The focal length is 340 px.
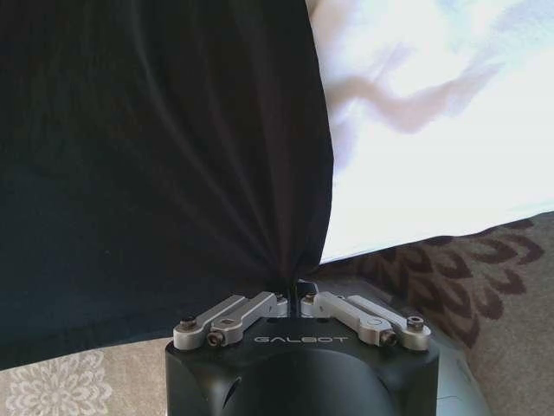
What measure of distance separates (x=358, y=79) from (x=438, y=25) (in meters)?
0.052

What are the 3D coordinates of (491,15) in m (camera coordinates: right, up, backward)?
(0.121, 0.108, -0.185)

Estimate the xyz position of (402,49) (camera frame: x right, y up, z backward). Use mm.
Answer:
(78, 97, -201)

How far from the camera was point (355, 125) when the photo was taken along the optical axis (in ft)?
0.704

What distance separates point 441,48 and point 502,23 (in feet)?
0.103

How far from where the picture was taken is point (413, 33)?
0.197 m

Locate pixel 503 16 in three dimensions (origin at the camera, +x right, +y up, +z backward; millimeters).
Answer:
(126, 107, -183)

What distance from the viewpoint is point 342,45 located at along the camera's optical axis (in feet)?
0.681

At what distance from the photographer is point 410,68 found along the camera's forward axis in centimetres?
20.2

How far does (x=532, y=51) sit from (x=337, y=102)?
10.7cm

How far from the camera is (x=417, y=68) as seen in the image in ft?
0.661

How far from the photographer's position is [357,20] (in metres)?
0.202

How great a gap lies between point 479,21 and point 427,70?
35 mm

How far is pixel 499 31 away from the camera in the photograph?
18.5 cm

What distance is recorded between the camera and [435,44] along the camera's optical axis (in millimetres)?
196

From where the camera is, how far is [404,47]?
20.0 centimetres

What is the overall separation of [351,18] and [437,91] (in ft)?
0.222
